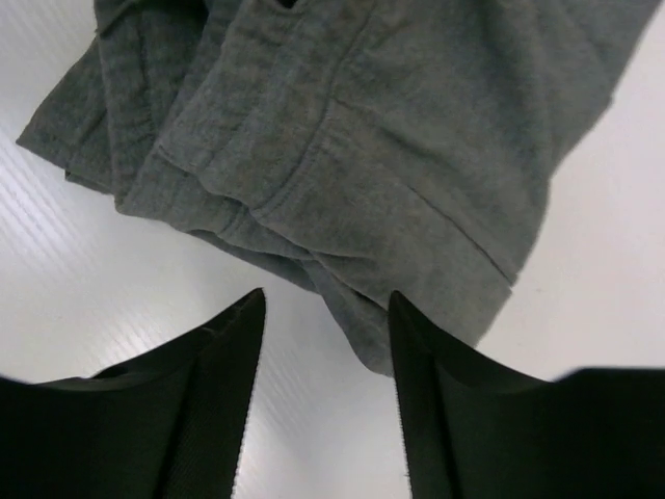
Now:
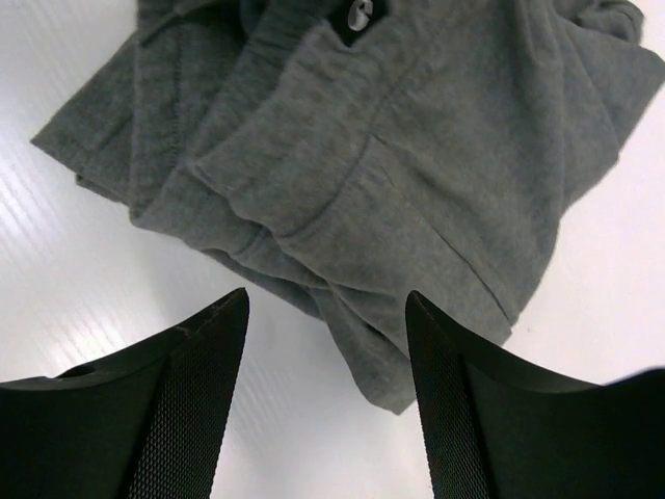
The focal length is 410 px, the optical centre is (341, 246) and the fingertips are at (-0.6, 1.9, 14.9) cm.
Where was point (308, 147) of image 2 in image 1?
[261, 114]
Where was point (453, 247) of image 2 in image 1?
[434, 206]
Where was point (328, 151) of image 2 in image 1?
[284, 117]
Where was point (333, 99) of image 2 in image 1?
[280, 63]
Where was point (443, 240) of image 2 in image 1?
[422, 199]
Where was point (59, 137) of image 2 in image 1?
[41, 136]
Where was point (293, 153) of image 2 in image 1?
[247, 122]
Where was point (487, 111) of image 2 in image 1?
[460, 63]
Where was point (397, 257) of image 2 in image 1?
[373, 219]
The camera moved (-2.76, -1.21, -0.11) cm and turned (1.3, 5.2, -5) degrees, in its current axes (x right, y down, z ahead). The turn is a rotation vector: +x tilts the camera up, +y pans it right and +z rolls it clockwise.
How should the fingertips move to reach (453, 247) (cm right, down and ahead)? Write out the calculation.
Same point in image 1: (434, 206)
Lens distortion: small
Without the rotation = (434, 206) rotated by (-1.3, -5.2, 5) degrees = (398, 222)
Parallax in x = 398 − 453 = -55 px
Pixels from centre = 398 − 341 = 57 px
Depth = (focal length × move right − pixels from centre × move ahead) ÷ parallax = (410 × (-2.76) − 57 × (-0.11)) ÷ (-55) = (-1131.6 − (-6.27)) ÷ (-55) = -1125.33 ÷ (-55) = 20.5 cm
Right of the camera = (x − centre x) × depth ÷ focal length = (453 − 341) × 20.5 ÷ 410 = 5.6 cm
Down from the camera = (y − centre y) × depth ÷ focal length = (247 − 246) × 20.5 ÷ 410 = 0.1 cm
From the fingertips = (right, down, depth) − fingertips = (5.6, 0.1, 20.5) − (-0.6, 1.9, 14.9) = (6.2, -1.8, 5.6) cm
Is that point where the fingertips would close? no
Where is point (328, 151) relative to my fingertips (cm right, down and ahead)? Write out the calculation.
Same point in image 1: (284, 117)
Lens distortion: small
Without the rotation = (284, 117) rotated by (-1.3, -5.2, 5) degrees = (257, 119)
Parallax in x = 257 − 328 = -71 px
Pixels from centre = 257 − 341 = -84 px
Depth = (focal length × move right − pixels from centre × move ahead) ÷ parallax = (410 × (-2.76) − (-84) × (-0.11)) ÷ (-71) = (-1131.6 − 9.24) ÷ (-71) = -1140.84 ÷ (-71) = 16.1 cm
Right of the camera = (x − centre x) × depth ÷ focal length = (328 − 341) × 16.1 ÷ 410 = -0.5 cm
Down from the camera = (y − centre y) × depth ÷ focal length = (151 − 246) × 16.1 ÷ 410 = -3.7 cm
From the fingertips = (right, down, depth) − fingertips = (-0.5, -3.7, 16.1) − (-0.6, 1.9, 14.9) = (0.1, -5.6, 1.2) cm
Is that point where the fingertips would close? no
